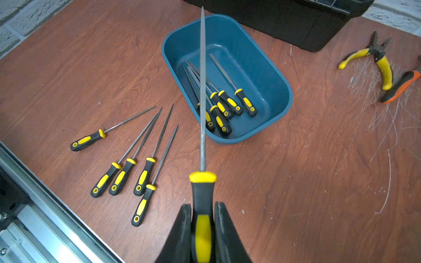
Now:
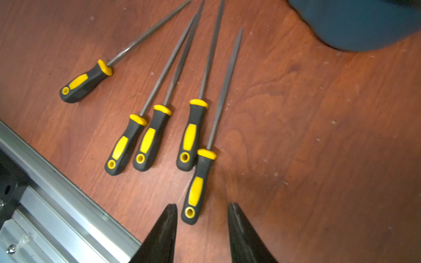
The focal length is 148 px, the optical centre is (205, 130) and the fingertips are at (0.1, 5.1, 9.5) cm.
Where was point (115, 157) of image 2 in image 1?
[98, 186]
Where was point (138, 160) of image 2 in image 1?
[112, 189]
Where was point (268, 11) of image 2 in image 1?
[190, 119]
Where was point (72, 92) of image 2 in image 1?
[78, 146]
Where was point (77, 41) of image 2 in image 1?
[87, 114]
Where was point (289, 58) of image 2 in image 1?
[197, 142]
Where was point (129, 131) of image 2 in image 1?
[110, 172]
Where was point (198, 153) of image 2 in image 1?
[146, 186]
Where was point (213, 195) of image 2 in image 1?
[152, 210]
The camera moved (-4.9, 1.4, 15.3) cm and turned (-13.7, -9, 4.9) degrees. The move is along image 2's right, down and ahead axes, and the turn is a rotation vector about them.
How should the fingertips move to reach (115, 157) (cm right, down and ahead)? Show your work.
Same point in image 1: (98, 186)
Lens distortion: small
Corrected for the turn = (98, 186) rotated by (13.7, 9, -4.9) degrees = (138, 152)
Disparity in x = 138 - 115 = 23 px
Pixels from centre = 138 - 205 = -67 px
Depth = (focal length · move right - pixels from centre · move ahead) / disparity = (148 · (-4.9) - (-67) · 15.3) / 23 = (-725.2 - (-1025.1)) / 23 = 299.9 / 23 = 13.0 cm
Right of the camera = (x - centre x) · depth / focal length = (115 - 205) · 13.0 / 148 = -7.9 cm
Down from the camera = (y - centre y) · depth / focal length = (157 - 130) · 13.0 / 148 = 2.4 cm
Offset = (right, down, depth) - fingertips = (-7.9, 2.4, 13.0) - (0.1, 5.1, 9.5) = (-8.0, -2.7, 3.5) cm
If I closed now, would that point be between the fingertips? no
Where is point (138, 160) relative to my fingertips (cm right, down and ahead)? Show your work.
Same point in image 1: (112, 189)
Lens distortion: small, but non-square pixels can throw off triangulation
Depth ≈ 13.6 cm
Right of the camera ≈ -6.2 cm
Down from the camera ≈ 2.6 cm
Offset = (right, down, depth) - fingertips = (-6.2, 2.6, 13.6) - (0.1, 5.1, 9.5) = (-6.3, -2.5, 4.1) cm
If I closed now, would that point be between the fingertips? no
